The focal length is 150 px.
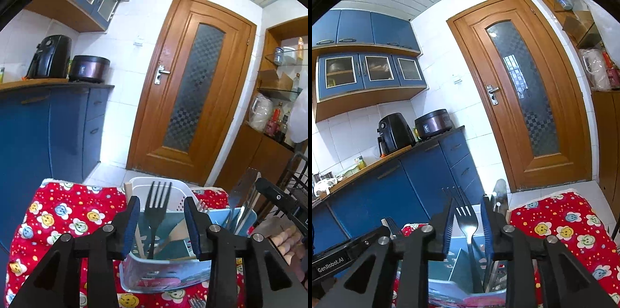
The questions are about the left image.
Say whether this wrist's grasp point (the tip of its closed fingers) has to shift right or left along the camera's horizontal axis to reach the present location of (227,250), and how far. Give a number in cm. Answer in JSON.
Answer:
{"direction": "right", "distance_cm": 2.7}

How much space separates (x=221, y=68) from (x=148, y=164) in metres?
1.17

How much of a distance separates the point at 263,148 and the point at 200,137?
633 millimetres

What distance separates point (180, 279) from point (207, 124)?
131.2 cm

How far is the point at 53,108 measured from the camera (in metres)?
0.52

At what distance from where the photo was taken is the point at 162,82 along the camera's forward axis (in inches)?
45.22

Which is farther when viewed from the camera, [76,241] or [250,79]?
[250,79]

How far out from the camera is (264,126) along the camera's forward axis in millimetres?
885

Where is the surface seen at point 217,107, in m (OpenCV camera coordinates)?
(0.567, -0.437, 1.200)

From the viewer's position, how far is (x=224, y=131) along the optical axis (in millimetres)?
1284

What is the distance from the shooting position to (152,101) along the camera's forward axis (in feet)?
4.00

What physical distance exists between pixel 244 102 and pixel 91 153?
57.65 inches

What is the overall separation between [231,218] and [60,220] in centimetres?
31.2

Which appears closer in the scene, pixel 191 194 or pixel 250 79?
pixel 191 194

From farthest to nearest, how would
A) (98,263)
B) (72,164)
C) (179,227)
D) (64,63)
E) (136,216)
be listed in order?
(72,164) → (64,63) → (179,227) → (136,216) → (98,263)

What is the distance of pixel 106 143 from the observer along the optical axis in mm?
1391

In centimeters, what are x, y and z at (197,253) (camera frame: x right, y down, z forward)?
(2.3, 5.4, 6.3)

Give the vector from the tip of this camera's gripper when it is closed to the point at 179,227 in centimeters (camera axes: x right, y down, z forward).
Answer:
(2.0, 4.2, 2.4)

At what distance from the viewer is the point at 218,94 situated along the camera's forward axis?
1.15m

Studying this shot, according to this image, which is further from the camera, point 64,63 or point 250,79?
point 250,79

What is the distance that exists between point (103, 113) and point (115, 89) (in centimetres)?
24.2

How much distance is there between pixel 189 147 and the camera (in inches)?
54.57

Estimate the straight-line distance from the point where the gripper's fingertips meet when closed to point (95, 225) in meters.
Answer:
0.20

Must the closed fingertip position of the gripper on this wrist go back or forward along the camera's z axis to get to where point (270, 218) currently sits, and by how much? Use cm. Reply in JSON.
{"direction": "forward", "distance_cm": 2.9}

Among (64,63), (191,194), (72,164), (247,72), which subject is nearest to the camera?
(191,194)

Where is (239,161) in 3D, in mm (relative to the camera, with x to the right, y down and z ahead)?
(680, 53, 1032)

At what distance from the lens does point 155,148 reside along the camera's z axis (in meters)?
1.40
